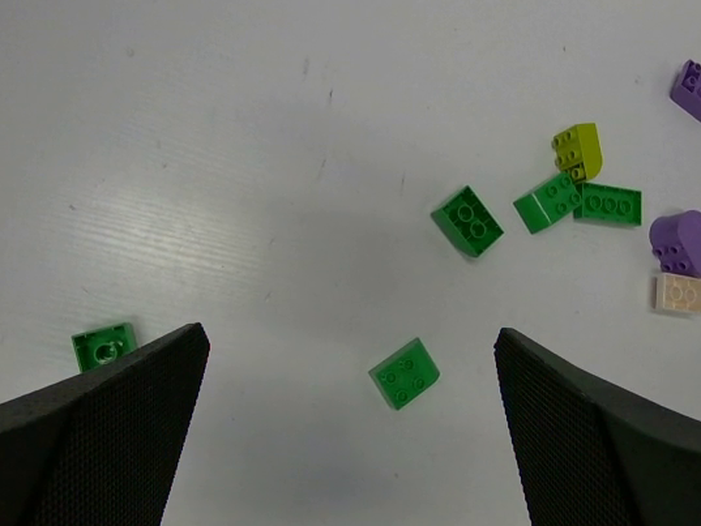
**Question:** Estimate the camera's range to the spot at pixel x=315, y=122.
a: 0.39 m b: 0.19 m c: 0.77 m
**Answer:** a

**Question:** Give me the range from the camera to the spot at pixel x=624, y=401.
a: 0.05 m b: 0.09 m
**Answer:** b

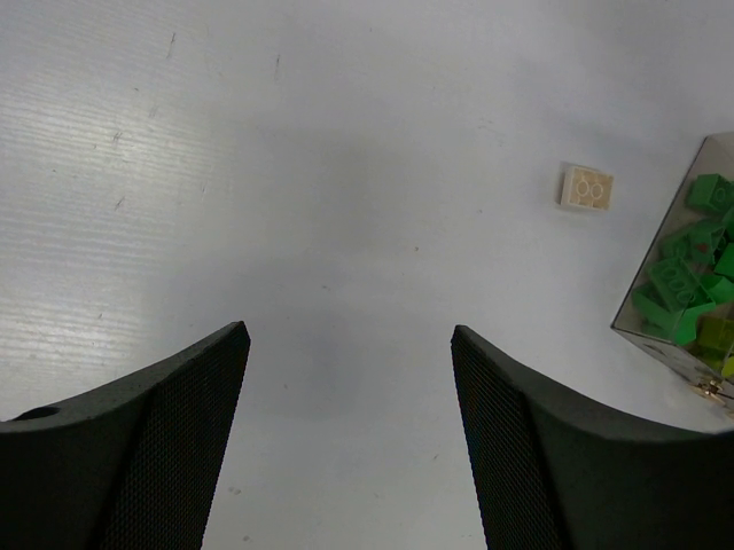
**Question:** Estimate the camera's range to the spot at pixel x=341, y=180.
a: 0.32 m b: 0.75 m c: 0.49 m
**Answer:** a

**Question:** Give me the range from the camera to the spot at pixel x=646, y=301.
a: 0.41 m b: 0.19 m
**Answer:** a

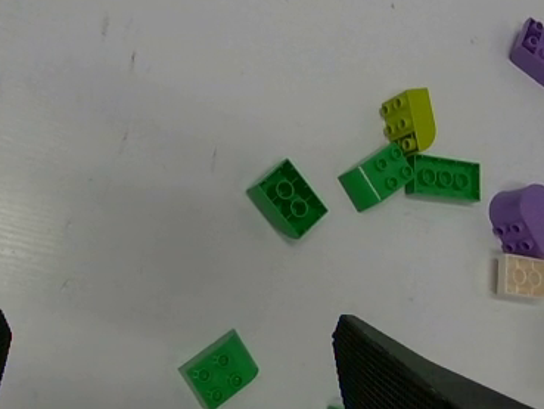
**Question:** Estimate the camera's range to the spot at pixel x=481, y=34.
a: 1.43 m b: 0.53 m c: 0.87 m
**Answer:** b

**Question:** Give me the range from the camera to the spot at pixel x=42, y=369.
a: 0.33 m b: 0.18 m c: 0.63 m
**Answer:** a

